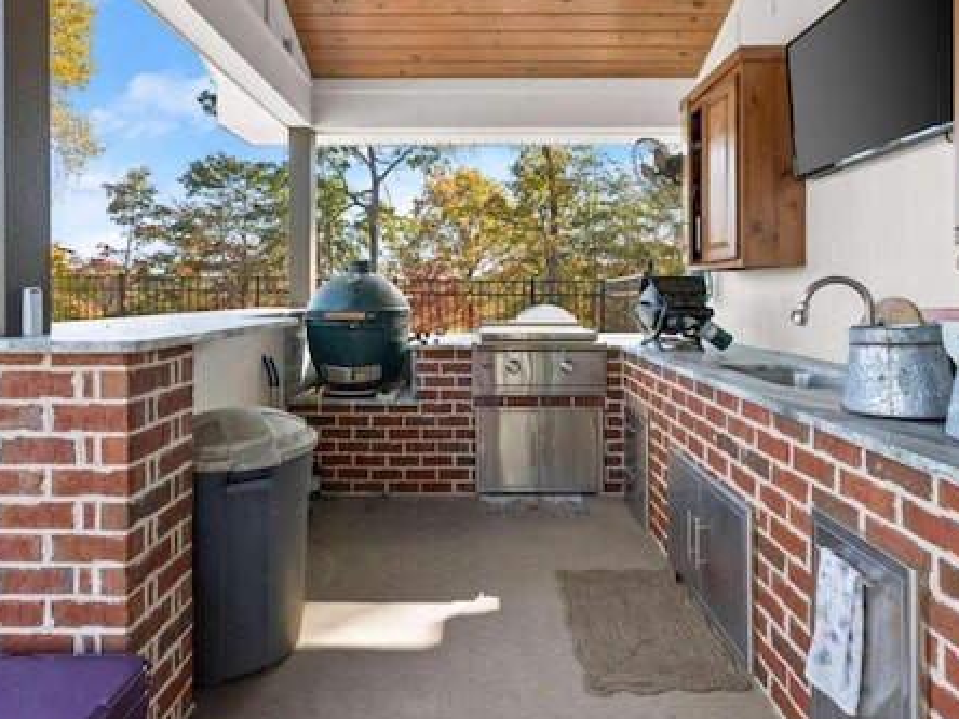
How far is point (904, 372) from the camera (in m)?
1.56
